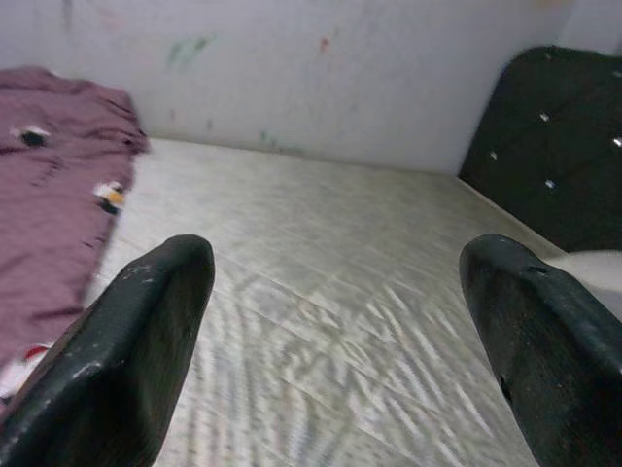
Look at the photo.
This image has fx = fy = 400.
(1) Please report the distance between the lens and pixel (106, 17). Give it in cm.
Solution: About 106.1 cm from the camera.
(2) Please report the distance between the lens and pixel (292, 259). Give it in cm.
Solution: About 81.5 cm from the camera.
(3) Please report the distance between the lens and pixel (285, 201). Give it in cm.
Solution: About 104.6 cm from the camera.
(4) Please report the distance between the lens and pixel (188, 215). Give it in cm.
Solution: About 86.9 cm from the camera.
